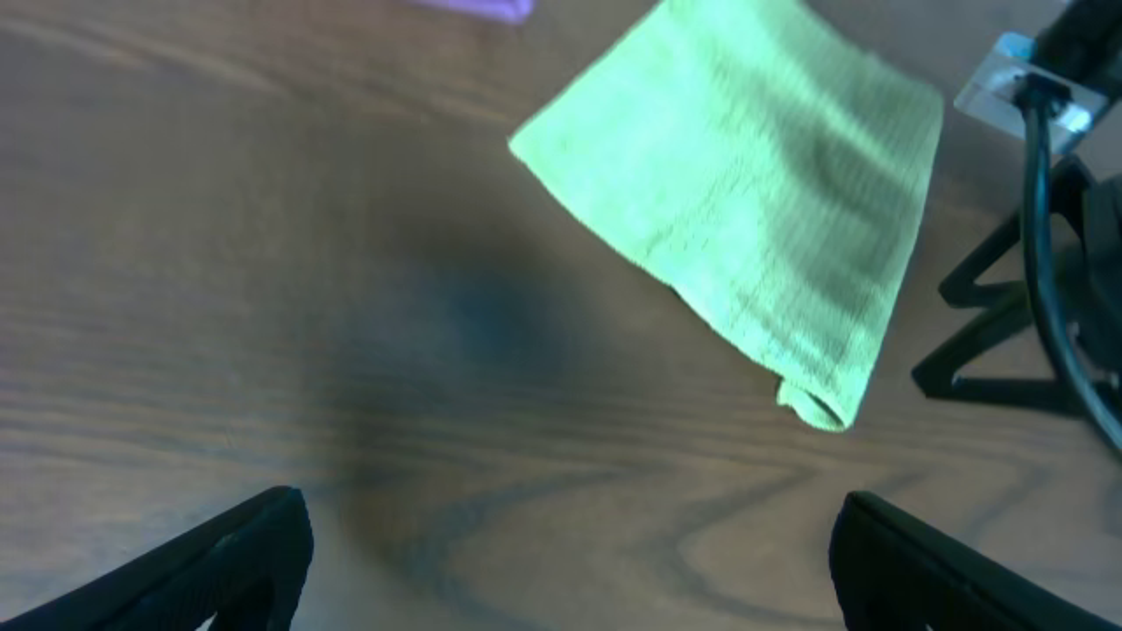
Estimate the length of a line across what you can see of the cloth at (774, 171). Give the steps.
Real size: about 24.4 cm
Edges: (626, 36), (898, 284)
Size in pixels = sqrt((898 - 626)^2 + (284 - 36)^2) = 368 px
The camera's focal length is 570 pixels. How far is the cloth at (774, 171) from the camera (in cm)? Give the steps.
Depth = focal length * real size / size in pixels = 570 * 24.4 / 368 = 37.8 cm
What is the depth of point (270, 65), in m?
0.28
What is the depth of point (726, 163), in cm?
36.0
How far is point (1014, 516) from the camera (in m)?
0.34
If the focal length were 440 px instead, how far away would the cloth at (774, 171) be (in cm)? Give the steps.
Depth = focal length * real size / size in pixels = 440 * 24.4 / 368 = 29.2 cm
